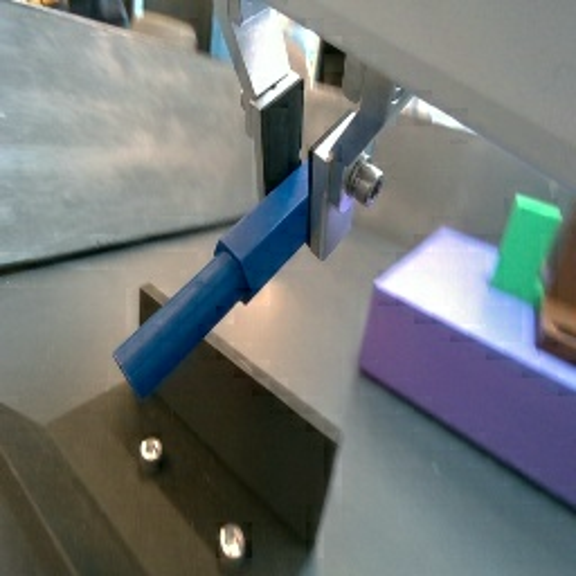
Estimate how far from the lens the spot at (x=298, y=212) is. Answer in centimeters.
Maybe 13.5 cm.
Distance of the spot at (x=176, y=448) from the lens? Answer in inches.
6.6 in from the camera.
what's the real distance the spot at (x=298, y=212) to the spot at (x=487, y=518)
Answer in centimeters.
About 15.9 cm.
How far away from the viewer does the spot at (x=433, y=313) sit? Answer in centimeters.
Somewhere near 22.3 cm.
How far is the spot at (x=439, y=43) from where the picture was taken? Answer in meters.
0.066 m or so.
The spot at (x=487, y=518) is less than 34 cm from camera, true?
yes
